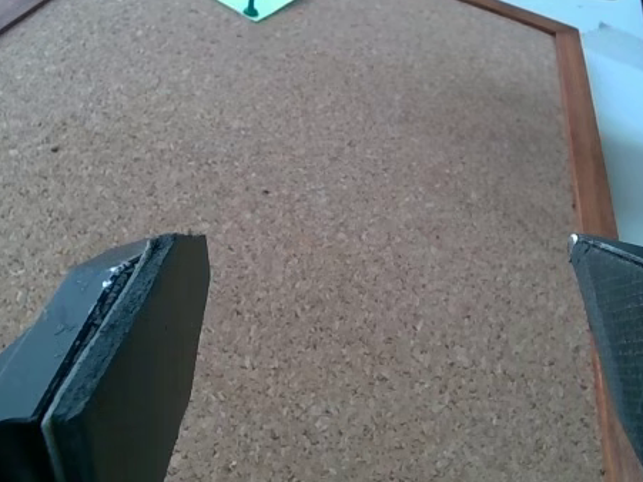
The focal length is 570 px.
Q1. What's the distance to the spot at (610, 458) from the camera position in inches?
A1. 7.4 in

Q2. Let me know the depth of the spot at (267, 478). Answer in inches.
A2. 6.5 in

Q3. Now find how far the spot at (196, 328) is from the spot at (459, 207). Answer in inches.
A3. 6.5 in

